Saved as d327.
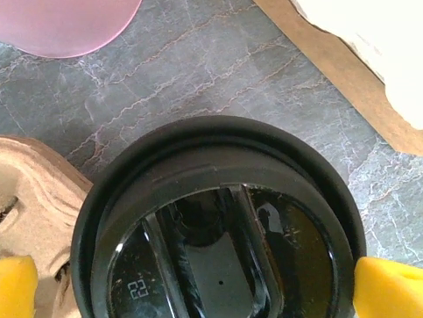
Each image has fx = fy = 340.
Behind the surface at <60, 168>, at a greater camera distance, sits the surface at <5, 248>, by 3.9 cm.
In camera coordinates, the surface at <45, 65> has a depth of 19.6 cm.
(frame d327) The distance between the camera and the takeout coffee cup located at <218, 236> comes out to 9.6 cm.
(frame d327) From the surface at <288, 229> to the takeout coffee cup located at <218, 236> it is 2.0 cm.
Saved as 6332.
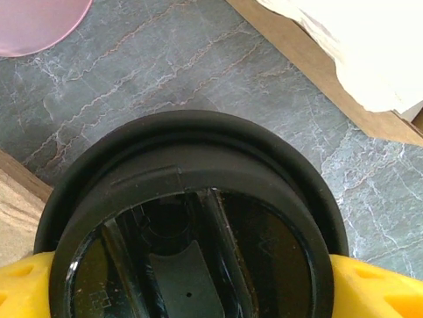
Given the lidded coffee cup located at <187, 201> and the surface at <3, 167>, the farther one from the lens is the surface at <3, 167>.
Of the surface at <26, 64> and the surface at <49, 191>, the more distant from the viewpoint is the surface at <26, 64>.
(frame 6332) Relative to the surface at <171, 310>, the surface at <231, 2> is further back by 9.4 cm.
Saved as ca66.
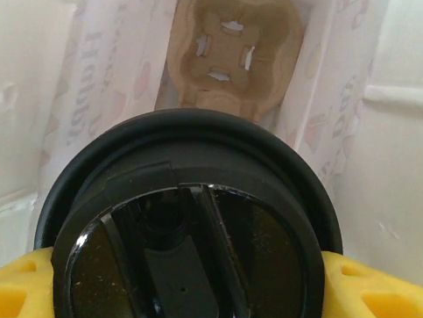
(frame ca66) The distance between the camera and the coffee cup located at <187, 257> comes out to 8.3 cm.
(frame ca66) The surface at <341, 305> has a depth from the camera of 7.4 cm.
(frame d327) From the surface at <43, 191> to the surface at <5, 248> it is 6.9 cm.
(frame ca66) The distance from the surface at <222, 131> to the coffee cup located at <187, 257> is 3.6 cm.
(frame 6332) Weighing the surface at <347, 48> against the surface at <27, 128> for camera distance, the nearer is the surface at <347, 48>.
